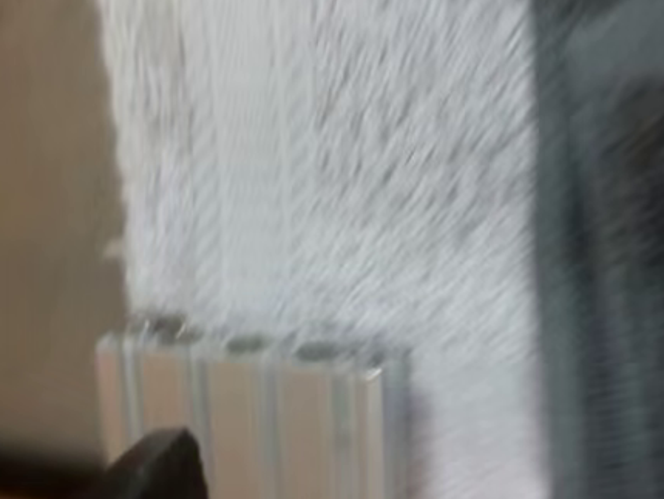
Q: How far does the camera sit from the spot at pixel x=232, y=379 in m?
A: 0.193 m
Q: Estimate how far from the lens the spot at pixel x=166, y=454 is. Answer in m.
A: 0.100 m
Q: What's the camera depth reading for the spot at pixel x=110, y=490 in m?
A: 0.096 m
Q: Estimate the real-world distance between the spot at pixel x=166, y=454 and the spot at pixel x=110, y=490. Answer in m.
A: 0.007 m
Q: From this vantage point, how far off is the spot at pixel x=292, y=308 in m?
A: 0.185 m
